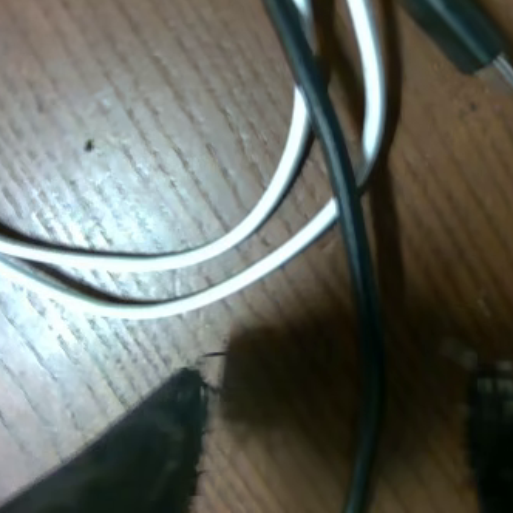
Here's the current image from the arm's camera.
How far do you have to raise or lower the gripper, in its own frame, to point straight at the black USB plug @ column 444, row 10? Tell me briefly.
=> Move 0.070 m up.
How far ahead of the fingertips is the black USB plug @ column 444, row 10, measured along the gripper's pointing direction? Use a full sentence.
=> The black USB plug @ column 444, row 10 lies ahead of the gripper tips, along the gripper axis, by 0.020 m.
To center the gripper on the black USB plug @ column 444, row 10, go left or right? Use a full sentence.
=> With the gripper as reference, the black USB plug @ column 444, row 10 sits to the right.
